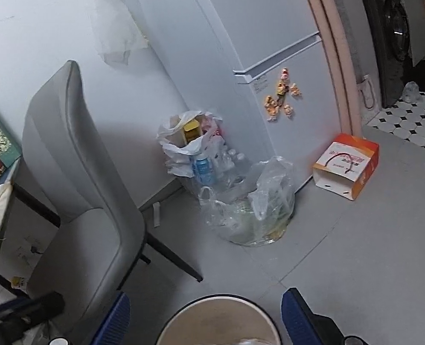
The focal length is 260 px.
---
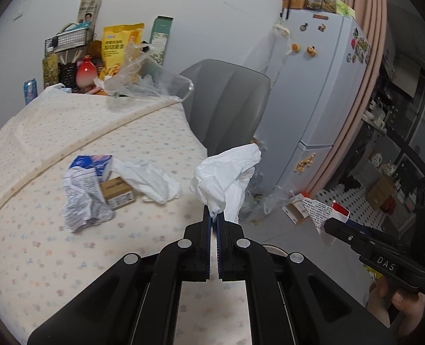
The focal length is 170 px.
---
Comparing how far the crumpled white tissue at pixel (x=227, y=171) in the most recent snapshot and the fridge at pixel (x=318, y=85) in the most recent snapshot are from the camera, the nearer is the crumpled white tissue.
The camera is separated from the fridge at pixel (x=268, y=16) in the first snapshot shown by 0.729 meters.
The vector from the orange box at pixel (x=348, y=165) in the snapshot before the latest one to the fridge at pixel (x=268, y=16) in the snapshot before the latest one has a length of 0.619 meters.
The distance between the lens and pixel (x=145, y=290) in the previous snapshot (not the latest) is 1.015 meters.
